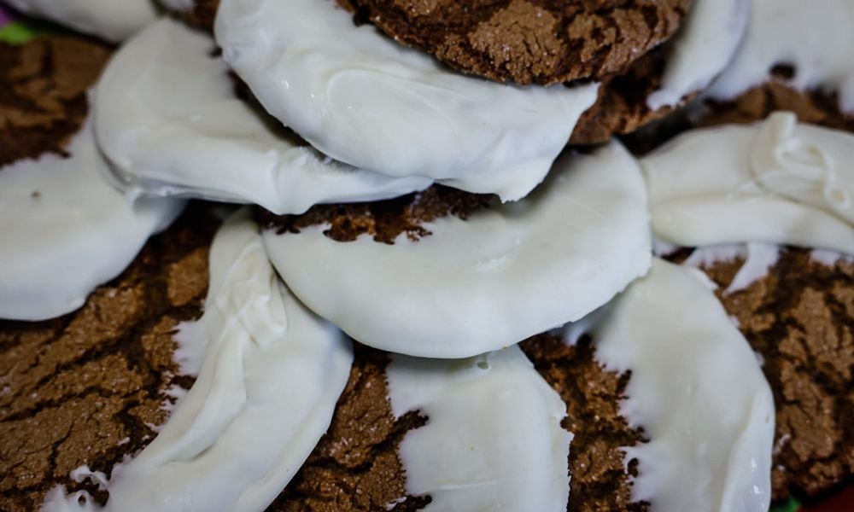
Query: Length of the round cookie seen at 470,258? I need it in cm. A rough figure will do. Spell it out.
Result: Seven centimetres.
